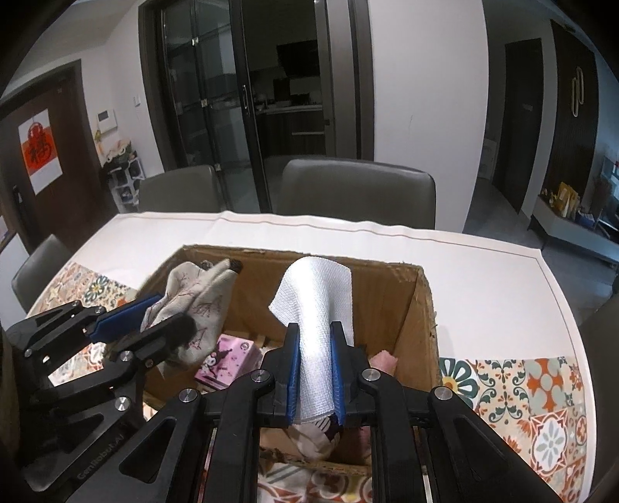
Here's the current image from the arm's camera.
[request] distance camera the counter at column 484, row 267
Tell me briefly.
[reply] The depth is 36.4 centimetres.
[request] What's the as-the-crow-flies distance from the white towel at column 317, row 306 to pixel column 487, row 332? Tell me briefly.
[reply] Straight line: 30.3 centimetres.
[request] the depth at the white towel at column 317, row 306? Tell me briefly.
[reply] 11.5 centimetres from the camera.
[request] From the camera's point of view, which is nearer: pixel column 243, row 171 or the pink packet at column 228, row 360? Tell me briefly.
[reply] That's the pink packet at column 228, row 360.
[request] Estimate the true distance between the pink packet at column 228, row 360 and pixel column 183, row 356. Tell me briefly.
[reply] About 12.6 centimetres, straight-line.
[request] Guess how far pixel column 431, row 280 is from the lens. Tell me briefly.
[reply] Around 35.7 centimetres.
